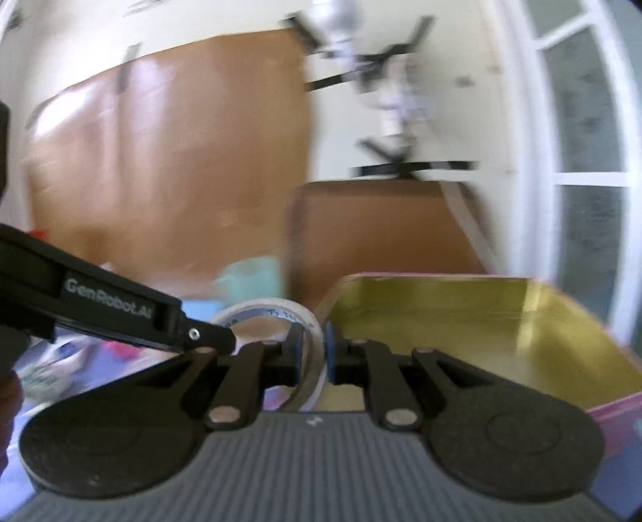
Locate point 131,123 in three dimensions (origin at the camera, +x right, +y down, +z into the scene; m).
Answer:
(-0.371, -0.278, 0.491)

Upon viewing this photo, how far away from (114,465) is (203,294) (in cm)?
54.9

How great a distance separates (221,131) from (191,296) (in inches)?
12.64

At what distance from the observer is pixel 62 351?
0.298 m

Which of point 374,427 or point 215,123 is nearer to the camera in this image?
point 374,427

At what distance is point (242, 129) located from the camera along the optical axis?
490 mm

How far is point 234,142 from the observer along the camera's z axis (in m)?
0.496

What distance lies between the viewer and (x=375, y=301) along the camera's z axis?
450 millimetres

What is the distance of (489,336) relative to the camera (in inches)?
13.66

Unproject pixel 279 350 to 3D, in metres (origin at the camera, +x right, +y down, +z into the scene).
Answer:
(-0.010, 0.030, 0.094)

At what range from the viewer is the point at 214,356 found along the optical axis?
0.085 meters

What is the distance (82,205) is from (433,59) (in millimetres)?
812

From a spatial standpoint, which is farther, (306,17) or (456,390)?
(306,17)

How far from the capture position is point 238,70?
465mm

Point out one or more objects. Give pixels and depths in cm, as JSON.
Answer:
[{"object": "tin", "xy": [462, 321], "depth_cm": 39.5}]

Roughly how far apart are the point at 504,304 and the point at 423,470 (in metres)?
0.451

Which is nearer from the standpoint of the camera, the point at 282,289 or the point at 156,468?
the point at 156,468

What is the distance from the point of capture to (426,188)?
19.01 inches
